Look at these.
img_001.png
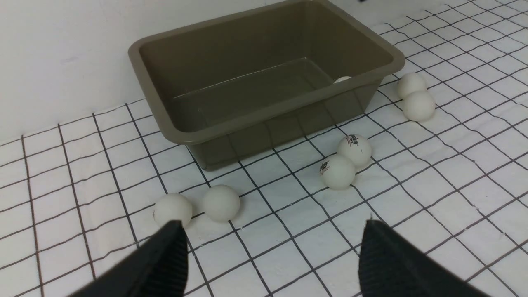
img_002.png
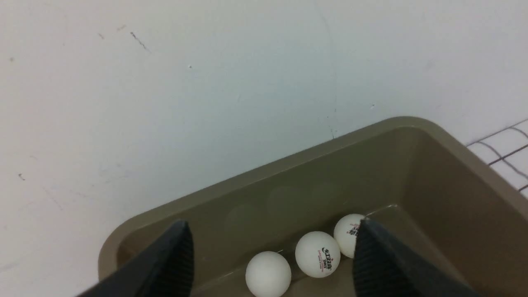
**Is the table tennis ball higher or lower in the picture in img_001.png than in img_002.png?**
higher

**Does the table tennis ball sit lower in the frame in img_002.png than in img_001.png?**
yes

